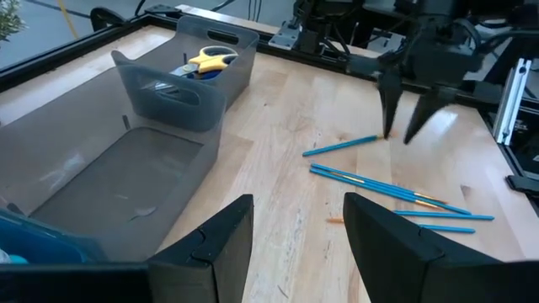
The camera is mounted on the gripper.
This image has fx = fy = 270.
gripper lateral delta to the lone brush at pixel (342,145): 8.9 centimeters right
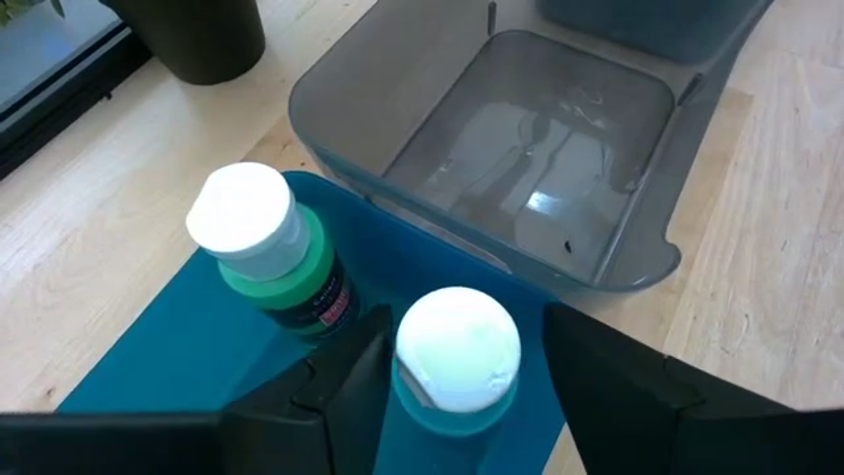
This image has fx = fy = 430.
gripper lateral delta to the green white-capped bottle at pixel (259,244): 5.1 centimeters left
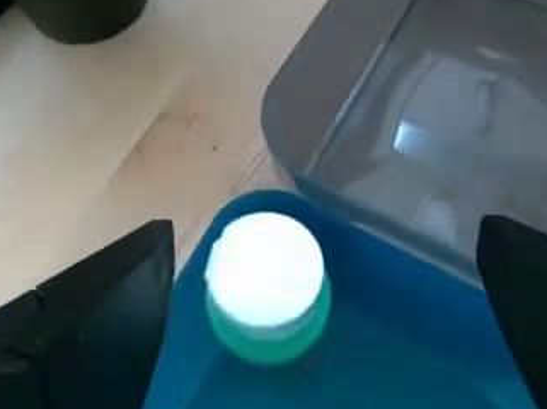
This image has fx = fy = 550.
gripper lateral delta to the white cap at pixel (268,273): 1.1 centimeters left
